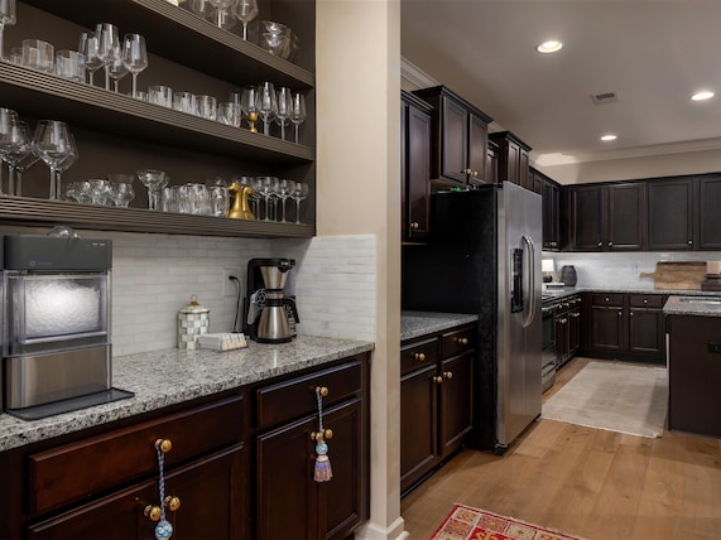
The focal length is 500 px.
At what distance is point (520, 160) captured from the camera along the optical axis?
188 inches

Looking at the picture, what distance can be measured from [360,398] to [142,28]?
1.62 m

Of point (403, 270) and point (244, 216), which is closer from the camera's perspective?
point (244, 216)

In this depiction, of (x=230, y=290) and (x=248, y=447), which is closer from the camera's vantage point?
(x=248, y=447)

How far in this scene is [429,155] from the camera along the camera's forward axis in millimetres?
3233

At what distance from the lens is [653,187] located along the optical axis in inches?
244

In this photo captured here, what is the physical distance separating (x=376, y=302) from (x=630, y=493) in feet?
5.80

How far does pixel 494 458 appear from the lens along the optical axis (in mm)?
3081

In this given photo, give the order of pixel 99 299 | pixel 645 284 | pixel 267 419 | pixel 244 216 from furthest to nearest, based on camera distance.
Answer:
pixel 645 284
pixel 244 216
pixel 267 419
pixel 99 299

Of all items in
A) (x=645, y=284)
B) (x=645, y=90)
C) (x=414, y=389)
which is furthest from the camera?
(x=645, y=284)

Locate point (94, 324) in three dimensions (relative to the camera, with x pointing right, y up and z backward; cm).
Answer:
(-71, -15, -132)

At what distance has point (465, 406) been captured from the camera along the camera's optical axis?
3.10m

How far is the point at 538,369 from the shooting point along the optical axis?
364 cm

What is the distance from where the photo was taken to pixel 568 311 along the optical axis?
569 cm

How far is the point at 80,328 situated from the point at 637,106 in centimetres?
500

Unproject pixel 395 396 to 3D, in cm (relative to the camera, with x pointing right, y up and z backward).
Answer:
(16, -57, -221)

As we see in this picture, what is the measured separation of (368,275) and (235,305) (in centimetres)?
68

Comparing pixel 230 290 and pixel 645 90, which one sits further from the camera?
pixel 645 90

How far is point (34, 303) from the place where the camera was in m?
1.20

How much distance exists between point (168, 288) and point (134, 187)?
0.43 metres

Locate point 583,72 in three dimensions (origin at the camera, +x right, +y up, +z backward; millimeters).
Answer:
(1709, 1511, -3791)

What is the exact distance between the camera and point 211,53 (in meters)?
1.96

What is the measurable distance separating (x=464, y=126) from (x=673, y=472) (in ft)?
8.36
